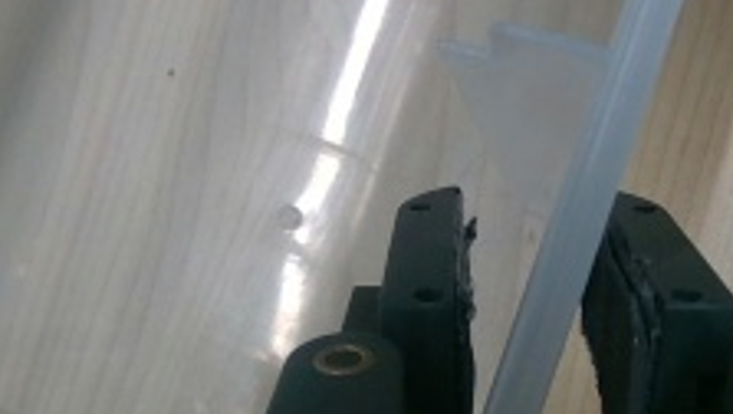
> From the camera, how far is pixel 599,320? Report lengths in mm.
94 millimetres
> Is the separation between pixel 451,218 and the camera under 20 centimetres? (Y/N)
Y
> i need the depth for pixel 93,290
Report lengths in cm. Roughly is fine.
19 centimetres
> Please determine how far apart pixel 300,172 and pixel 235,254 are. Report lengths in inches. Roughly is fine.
1 inch
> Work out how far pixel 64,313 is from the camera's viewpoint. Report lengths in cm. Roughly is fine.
19 centimetres
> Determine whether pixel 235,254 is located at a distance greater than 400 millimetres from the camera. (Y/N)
N
